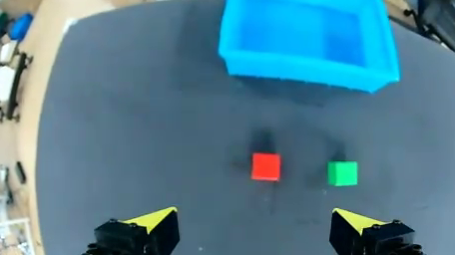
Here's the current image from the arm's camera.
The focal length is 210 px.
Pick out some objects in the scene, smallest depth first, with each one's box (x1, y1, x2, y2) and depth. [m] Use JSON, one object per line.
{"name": "red cube", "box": [251, 153, 281, 181], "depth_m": 0.243}
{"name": "green cube", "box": [328, 161, 358, 186], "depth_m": 0.244}

